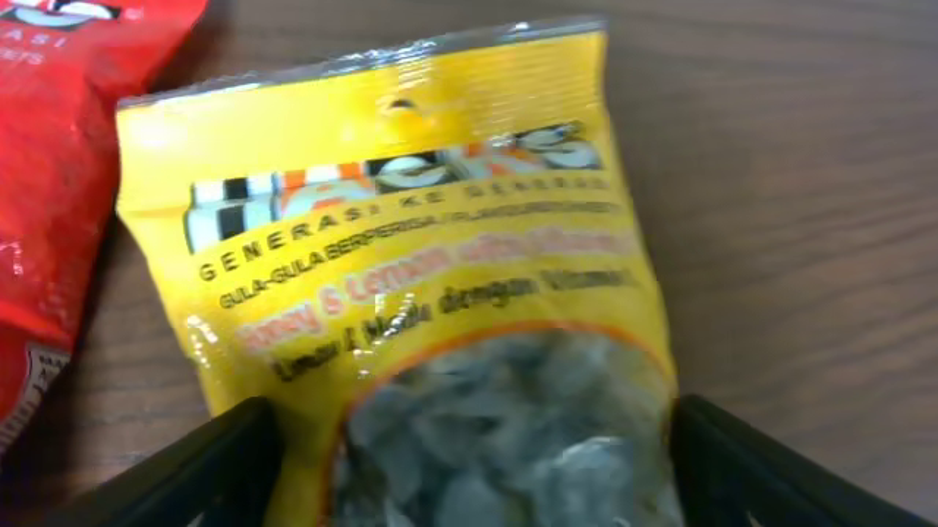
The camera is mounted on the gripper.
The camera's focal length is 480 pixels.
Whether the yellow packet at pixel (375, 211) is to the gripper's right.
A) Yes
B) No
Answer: B
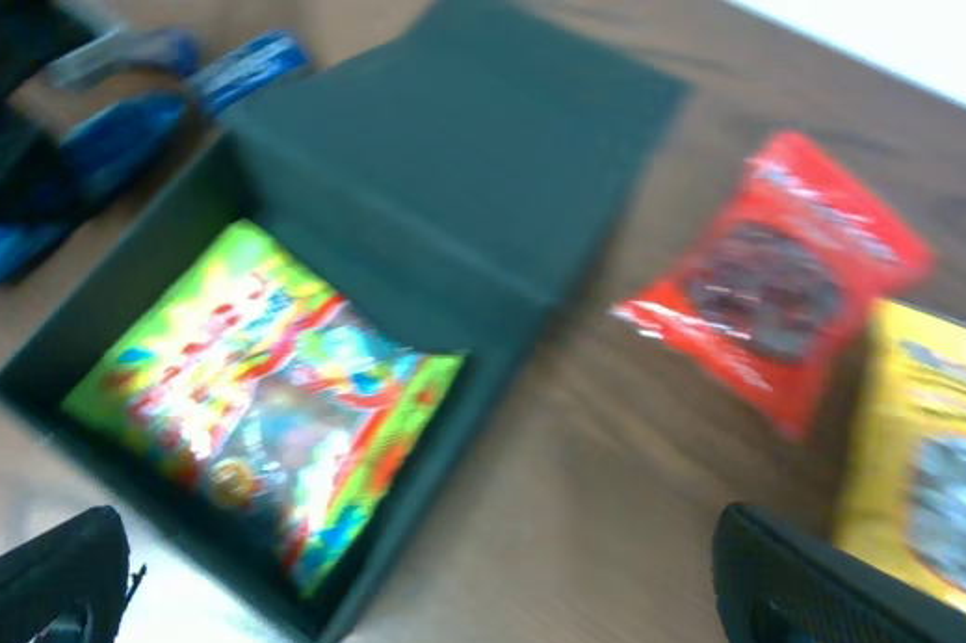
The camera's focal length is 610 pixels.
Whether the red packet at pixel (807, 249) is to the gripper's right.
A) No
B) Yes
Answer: B
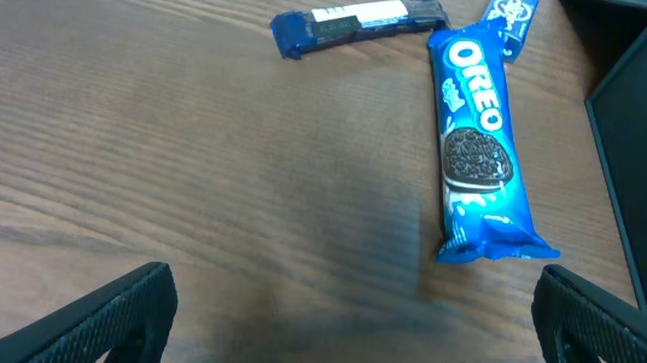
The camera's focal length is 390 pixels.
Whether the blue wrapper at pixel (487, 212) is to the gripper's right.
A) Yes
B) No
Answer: A
